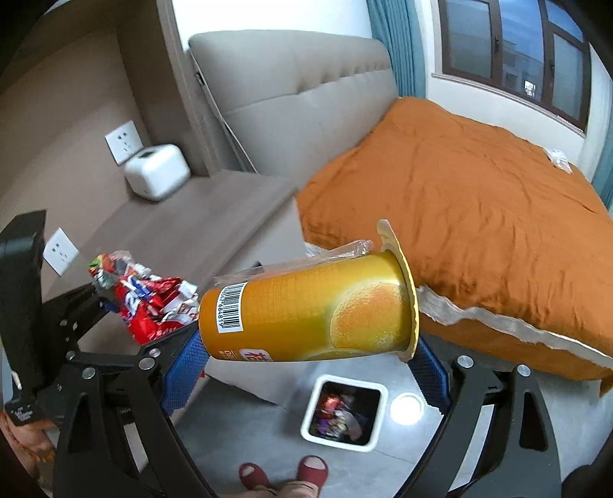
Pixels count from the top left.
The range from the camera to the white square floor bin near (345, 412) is 27.4 inches.
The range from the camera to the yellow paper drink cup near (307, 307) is 3.4 inches.
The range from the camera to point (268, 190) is 14.8 inches.
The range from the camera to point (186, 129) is 14.8 inches.
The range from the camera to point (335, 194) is 30.2 inches.
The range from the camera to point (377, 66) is 44.9 inches.
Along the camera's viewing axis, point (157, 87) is 12.6 inches out.
